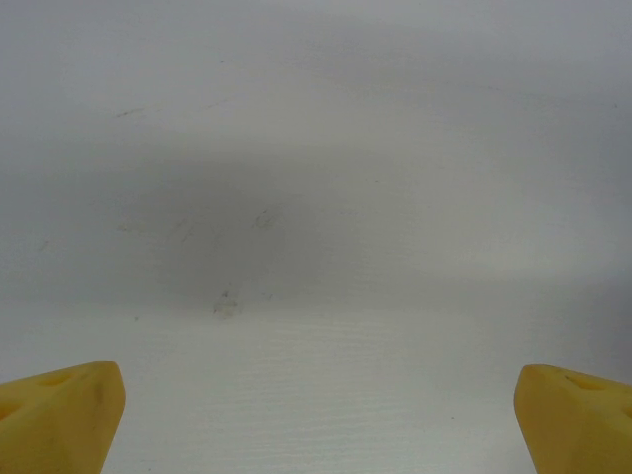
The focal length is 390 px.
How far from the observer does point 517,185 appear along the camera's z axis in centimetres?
26.3

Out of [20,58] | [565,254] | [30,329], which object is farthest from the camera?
[565,254]

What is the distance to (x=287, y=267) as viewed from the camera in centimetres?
21.9

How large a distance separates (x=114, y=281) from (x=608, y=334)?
29.6cm

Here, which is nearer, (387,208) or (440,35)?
(387,208)

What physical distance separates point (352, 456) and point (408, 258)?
0.366ft

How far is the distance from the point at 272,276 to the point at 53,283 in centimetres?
11.0

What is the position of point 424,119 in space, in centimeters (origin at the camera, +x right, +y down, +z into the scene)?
(7.2, -7.8, 26.1)

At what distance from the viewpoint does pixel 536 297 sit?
245mm

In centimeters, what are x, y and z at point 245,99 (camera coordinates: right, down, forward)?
(-4.3, -8.4, 23.9)

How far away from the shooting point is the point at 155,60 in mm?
234

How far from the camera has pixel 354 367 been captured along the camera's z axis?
0.212 m

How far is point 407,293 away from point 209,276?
11.2cm

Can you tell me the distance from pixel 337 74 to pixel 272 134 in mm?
63

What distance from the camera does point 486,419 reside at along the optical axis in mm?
219

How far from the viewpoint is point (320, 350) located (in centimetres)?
21.1

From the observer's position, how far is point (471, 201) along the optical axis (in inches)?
9.94

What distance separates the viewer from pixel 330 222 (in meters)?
0.230

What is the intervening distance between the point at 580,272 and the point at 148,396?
26.9 cm

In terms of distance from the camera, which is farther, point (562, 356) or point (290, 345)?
point (562, 356)

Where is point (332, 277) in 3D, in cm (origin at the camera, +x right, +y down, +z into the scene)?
(0.9, 2.3, 22.2)

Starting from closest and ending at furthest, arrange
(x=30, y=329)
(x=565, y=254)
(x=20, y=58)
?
(x=30, y=329) < (x=20, y=58) < (x=565, y=254)
